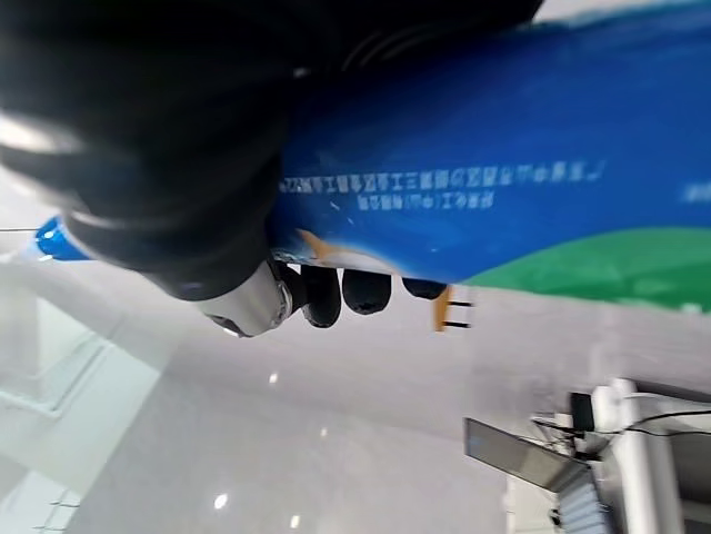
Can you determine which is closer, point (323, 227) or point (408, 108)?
point (408, 108)

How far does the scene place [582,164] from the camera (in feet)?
0.199

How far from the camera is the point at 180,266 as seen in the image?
0.269 ft

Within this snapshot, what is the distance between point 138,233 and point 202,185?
17mm

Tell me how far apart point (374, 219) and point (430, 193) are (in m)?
0.014

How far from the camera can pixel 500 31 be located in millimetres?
64

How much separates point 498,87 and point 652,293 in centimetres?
4.7

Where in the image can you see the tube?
(500,146)

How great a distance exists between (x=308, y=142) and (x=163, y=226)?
3.7cm

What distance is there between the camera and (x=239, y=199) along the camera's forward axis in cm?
7.4

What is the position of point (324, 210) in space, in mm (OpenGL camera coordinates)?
(-4, 18, -88)

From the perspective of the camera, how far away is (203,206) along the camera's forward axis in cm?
6.8

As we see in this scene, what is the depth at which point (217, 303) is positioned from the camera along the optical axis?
0.105m

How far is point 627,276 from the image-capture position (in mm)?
65

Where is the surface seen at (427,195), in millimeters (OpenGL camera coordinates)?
(19, 18, -74)

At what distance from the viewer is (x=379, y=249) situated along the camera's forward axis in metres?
0.087

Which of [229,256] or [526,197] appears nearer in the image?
[526,197]
